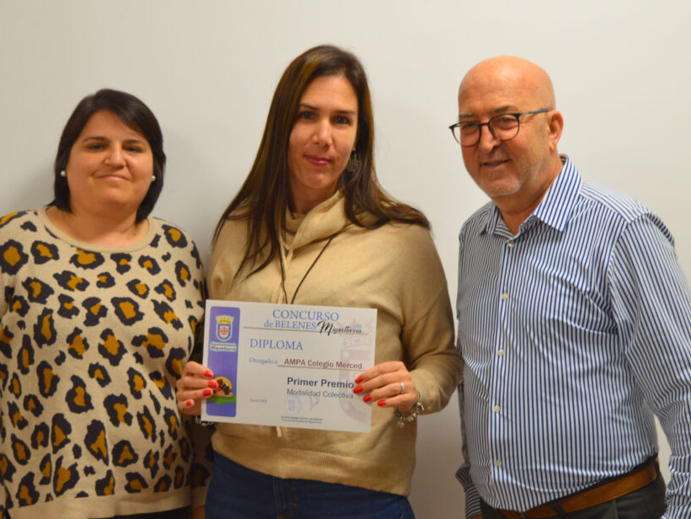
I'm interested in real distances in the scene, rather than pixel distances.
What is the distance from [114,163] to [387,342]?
2.96ft

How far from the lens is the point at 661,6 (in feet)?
7.30

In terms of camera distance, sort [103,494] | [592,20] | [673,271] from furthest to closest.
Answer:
[592,20] → [103,494] → [673,271]

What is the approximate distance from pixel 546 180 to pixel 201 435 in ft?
4.03

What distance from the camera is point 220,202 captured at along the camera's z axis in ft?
7.63

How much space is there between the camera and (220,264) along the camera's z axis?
201 cm

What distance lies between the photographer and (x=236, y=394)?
1.74 meters

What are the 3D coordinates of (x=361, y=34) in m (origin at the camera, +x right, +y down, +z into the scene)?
(0.05, -0.73, 2.26)

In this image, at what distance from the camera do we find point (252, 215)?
202 cm

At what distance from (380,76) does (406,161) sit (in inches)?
11.4

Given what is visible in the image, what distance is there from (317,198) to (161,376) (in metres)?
0.67

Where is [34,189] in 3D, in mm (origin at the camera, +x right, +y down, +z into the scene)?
(-1049, -237, 2302)

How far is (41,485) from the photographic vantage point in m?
1.81

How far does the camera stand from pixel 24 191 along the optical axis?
2.30 m

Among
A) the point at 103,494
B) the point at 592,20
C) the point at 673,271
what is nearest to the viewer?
the point at 673,271

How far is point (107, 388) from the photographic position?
1.83m

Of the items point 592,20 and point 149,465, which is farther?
point 592,20

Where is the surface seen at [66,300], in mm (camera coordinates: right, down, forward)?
(-745, 109, 1831)

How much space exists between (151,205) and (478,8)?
4.00ft

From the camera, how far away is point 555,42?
224 centimetres

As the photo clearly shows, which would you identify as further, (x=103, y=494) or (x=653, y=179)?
(x=653, y=179)

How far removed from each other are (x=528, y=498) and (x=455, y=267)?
89 cm

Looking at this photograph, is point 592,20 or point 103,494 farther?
point 592,20
